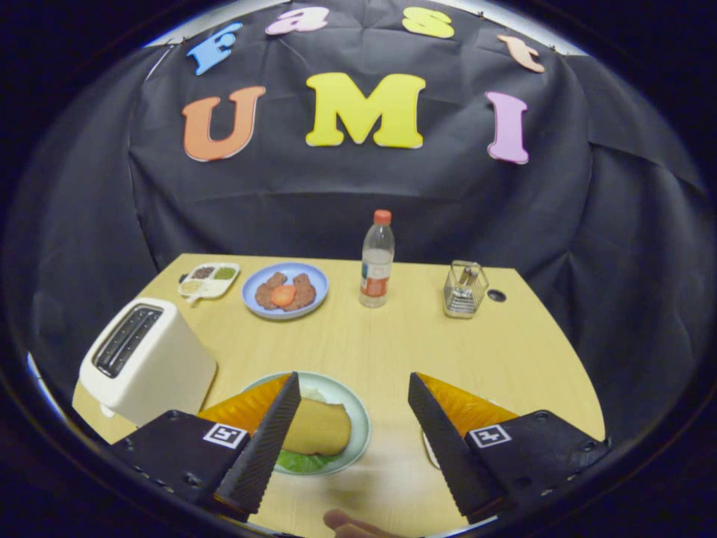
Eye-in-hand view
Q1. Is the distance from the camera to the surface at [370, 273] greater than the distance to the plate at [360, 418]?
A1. Yes

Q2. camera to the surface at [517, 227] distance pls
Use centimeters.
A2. Roughly 74.2 cm.

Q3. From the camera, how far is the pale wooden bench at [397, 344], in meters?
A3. Looks like 0.437 m.

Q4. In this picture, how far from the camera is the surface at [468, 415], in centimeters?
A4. The camera is 8.2 cm from the surface at [468, 415].

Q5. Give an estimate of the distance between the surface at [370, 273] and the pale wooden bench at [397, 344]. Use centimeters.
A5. 17.1 cm

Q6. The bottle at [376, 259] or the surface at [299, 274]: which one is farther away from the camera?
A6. Looks like the surface at [299, 274].

